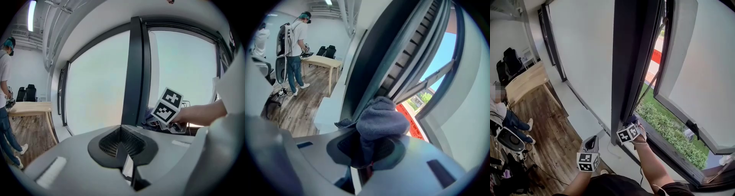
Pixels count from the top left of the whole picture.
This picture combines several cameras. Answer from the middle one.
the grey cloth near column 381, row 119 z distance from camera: 8.3cm
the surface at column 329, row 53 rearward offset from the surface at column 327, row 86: 73.2cm
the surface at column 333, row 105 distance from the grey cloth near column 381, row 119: 98.6cm
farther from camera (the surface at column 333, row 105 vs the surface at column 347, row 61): the surface at column 347, row 61
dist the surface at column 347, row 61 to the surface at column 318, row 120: 246.0cm
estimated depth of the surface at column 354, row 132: 8.0cm
